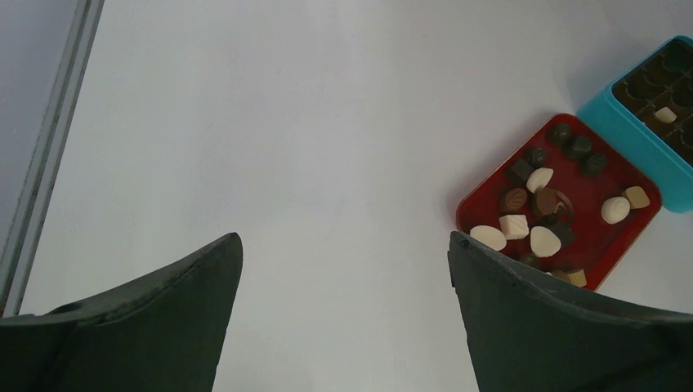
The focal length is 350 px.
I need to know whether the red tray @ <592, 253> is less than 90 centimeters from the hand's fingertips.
yes

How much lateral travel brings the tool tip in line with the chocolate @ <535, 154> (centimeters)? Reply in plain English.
The sideways correction needed to align the end effector with the chocolate @ <535, 154> is 23.4 centimeters right.

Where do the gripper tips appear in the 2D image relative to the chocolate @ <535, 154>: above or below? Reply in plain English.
In the 2D image, the gripper tips are below the chocolate @ <535, 154>.

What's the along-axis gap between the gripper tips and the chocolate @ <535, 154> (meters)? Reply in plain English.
The forward offset of the chocolate @ <535, 154> from the gripper's fingertips along the gripper's axis is 0.233 meters.

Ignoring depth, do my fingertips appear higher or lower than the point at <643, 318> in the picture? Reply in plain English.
In the picture, the fingertips appear higher than the point at <643, 318>.

